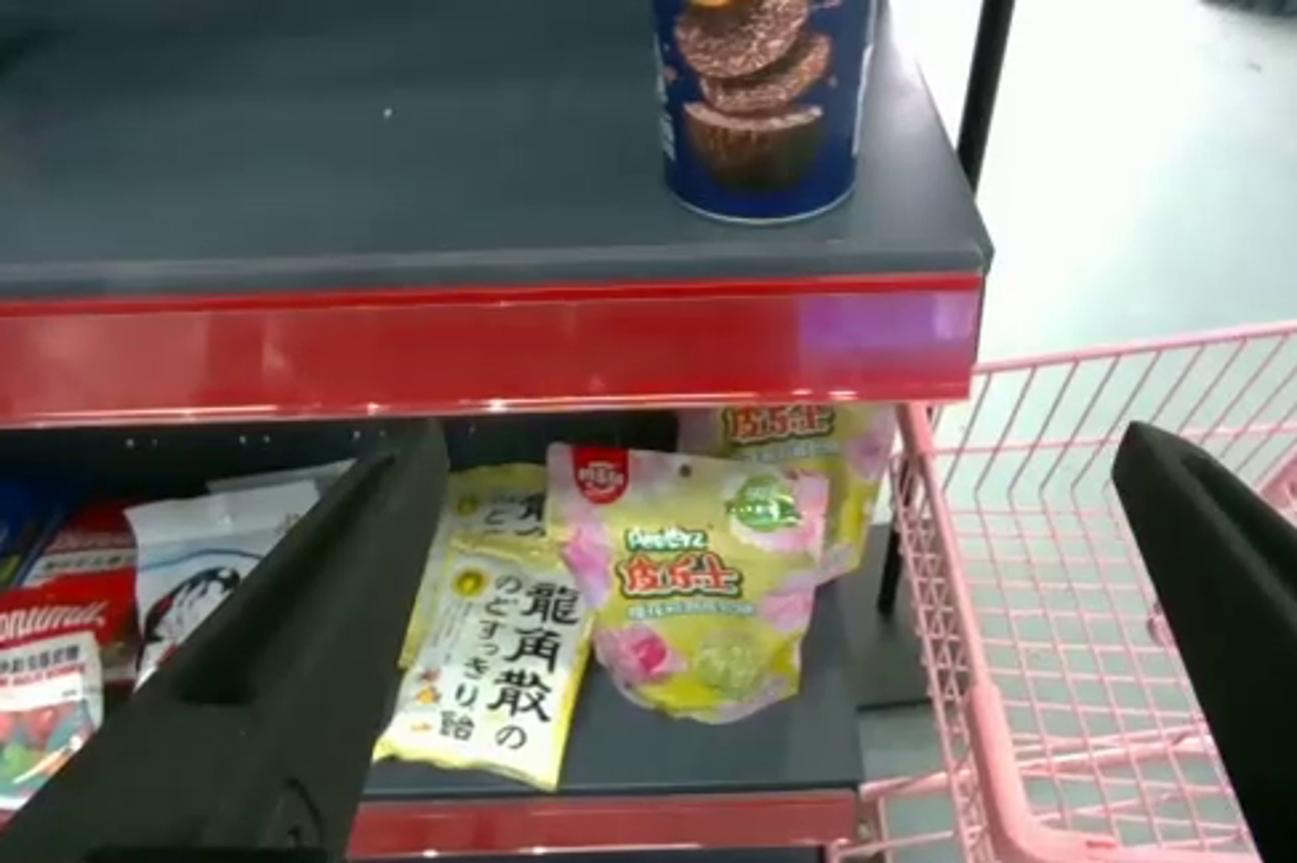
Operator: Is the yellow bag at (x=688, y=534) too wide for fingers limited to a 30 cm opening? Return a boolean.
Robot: false
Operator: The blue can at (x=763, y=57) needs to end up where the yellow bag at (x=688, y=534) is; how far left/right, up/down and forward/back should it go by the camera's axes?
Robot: left by 2.8 cm, down by 15.1 cm, forward by 29.4 cm
